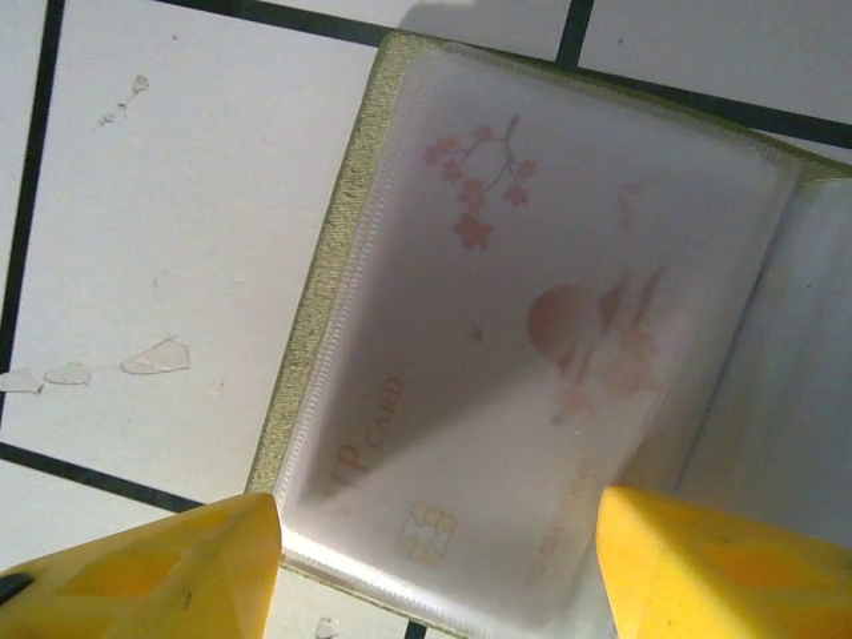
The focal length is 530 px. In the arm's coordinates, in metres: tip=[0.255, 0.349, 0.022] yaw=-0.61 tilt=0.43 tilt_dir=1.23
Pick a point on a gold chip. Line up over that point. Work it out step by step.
Gold chip: at (427, 533)
Going straight down, the gripper lands at: (437, 519)
Gap right in the image ≈ -0.002 m
Gap up in the image ≈ -0.003 m
Image right, in the arm's axes = (cos(yaw), sin(yaw)) = (cos(-0.61), sin(-0.61)) = (0.820, -0.573)
Image up, in the arm's axes = (-sin(yaw), cos(yaw)) = (0.573, 0.820)
Move = gap right * image right + gap up * image up = -0.002 * (0.820, -0.573) + (-0.003) * (0.573, 0.820) = (-0.003, -0.001) m
New position = tip + move = (0.255, 0.349) + (-0.003, -0.001) = (0.252, 0.348) m
Distance to move = sqrt((-0.003)^2 + (-0.001)^2) = 0.003 m
Lined up before moving (within 0.02 m)? 0.003 < 0.02, so yes
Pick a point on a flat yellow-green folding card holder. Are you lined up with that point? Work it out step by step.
Flat yellow-green folding card holder: at (320, 306)
Going straight down, the gripper lands at: (437, 519)
Gap right in the image ≈ -0.022 m
Gap up in the image ≈ 0.037 m
Image right, in the arm's axes = (cos(yaw), sin(yaw)) = (cos(-0.61), sin(-0.61)) = (0.820, -0.573)
Image up, in the arm's axes = (-sin(yaw), cos(yaw)) = (0.573, 0.820)
Move = gap right * image right + gap up * image up = -0.022 * (0.820, -0.573) + 0.037 * (0.573, 0.820) = (0.003, 0.043) m
New position = tip + move = (0.255, 0.349) + (0.003, 0.043) = (0.258, 0.392) m
Distance to move = sqrt(0.003^2 + 0.043^2) = 0.043 m
Lined up (within 0.02 m)? 0.043 >= 0.02, so no
